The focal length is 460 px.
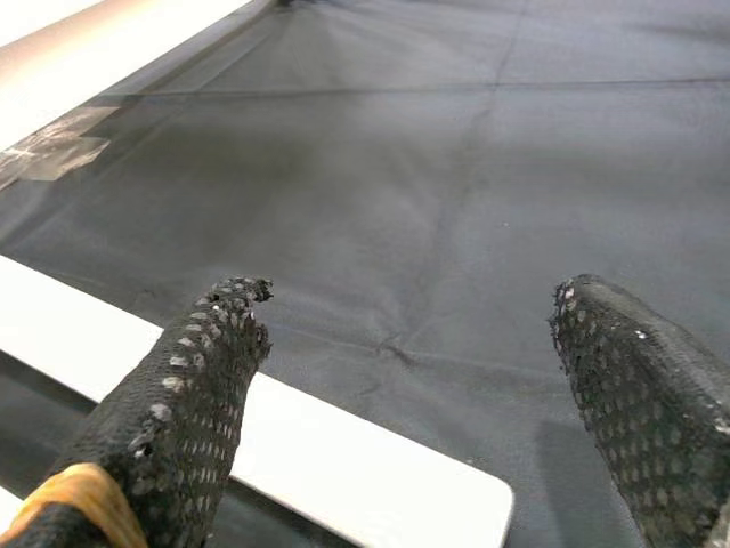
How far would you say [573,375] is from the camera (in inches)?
3.51

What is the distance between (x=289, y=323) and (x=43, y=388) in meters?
0.10

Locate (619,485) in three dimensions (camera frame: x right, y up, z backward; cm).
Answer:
(4.2, -3.5, -7.5)

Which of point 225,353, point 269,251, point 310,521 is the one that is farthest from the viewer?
point 269,251

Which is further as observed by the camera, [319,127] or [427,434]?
[319,127]

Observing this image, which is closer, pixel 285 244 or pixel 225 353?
pixel 225 353

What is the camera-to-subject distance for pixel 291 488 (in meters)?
0.14

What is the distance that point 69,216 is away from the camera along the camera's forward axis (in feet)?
0.90

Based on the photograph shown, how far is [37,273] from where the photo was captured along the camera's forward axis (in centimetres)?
23.7

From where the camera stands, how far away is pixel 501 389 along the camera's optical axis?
0.15 metres

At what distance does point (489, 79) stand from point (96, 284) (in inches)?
10.00

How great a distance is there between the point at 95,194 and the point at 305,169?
13.8cm

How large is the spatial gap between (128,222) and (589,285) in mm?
245

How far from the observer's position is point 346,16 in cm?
41.9

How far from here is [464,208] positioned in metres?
0.21

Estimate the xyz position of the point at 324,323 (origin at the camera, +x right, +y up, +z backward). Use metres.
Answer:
(-0.015, -0.021, -0.179)

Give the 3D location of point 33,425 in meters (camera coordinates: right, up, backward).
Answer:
(-0.127, -0.060, -0.176)

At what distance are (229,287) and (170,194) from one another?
20.2cm

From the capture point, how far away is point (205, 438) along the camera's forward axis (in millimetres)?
68

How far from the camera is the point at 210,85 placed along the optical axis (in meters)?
0.38

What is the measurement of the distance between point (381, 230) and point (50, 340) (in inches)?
6.01

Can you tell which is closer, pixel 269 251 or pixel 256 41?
pixel 269 251

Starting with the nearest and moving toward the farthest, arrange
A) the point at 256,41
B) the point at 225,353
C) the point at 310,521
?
the point at 225,353 → the point at 310,521 → the point at 256,41
